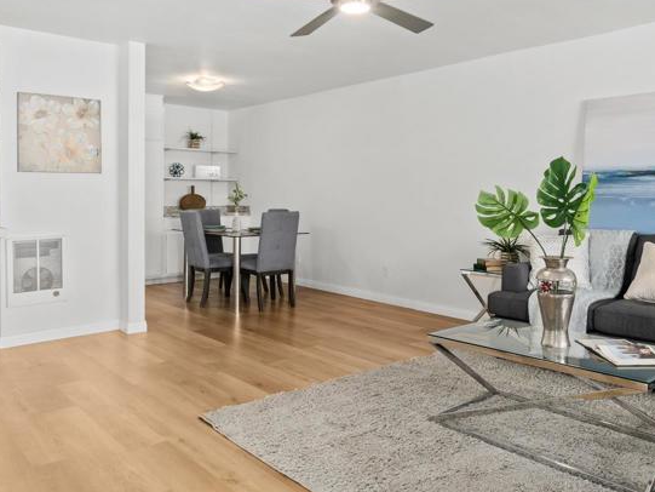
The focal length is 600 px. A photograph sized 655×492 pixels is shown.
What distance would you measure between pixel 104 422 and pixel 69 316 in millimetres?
2212

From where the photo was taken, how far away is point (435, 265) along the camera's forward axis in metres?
5.91

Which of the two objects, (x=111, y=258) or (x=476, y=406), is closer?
(x=476, y=406)

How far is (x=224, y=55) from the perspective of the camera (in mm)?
5447

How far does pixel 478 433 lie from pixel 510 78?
3.36 metres

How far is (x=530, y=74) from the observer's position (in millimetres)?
4942

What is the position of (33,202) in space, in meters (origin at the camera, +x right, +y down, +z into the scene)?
(-2.32, -0.36, 4.97)

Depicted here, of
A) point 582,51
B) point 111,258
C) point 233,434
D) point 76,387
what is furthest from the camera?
point 111,258

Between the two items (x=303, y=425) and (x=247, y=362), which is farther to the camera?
(x=247, y=362)

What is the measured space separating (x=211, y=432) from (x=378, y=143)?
4100 millimetres

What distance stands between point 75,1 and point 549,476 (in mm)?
3942

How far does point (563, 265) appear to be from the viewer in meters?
2.82

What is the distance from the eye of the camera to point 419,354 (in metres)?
4.42

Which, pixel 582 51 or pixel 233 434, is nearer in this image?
pixel 233 434

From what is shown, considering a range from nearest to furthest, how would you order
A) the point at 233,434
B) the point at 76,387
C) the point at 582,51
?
the point at 233,434, the point at 76,387, the point at 582,51

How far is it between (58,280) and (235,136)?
13.6ft

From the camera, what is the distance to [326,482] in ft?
8.30

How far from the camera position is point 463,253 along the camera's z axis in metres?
5.61

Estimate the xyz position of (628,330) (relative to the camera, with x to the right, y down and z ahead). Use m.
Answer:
(1.82, 0.50, 3.50)

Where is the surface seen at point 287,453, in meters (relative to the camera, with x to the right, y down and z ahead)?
(-0.17, 0.92, 2.80)

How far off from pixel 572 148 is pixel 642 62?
0.84 metres

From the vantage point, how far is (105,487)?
2582 millimetres

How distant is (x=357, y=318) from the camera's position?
573 cm
